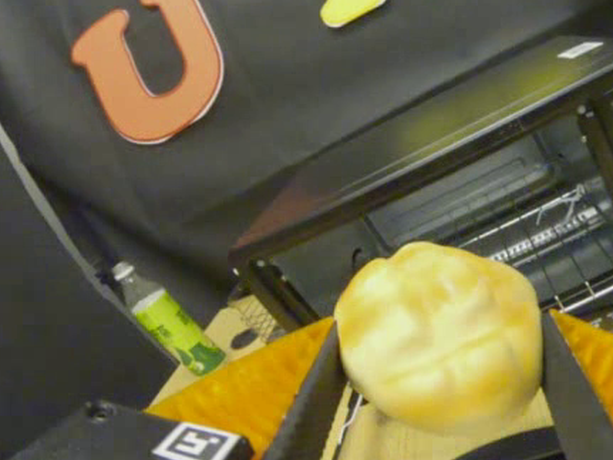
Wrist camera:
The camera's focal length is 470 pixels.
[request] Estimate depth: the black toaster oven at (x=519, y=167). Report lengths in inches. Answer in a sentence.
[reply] The black toaster oven at (x=519, y=167) has a depth from the camera of 17.5 inches.
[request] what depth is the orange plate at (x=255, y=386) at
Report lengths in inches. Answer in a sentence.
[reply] The camera is separated from the orange plate at (x=255, y=386) by 4.6 inches.
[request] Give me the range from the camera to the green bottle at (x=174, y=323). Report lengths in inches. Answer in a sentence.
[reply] The z-distance from the camera to the green bottle at (x=174, y=323) is 22.2 inches.
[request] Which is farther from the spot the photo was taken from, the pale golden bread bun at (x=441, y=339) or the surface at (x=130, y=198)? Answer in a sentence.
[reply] Measured from the camera, the farther of the pale golden bread bun at (x=441, y=339) and the surface at (x=130, y=198) is the surface at (x=130, y=198).
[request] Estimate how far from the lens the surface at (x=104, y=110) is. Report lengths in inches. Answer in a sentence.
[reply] Seen from the camera, the surface at (x=104, y=110) lies at a depth of 32.0 inches.
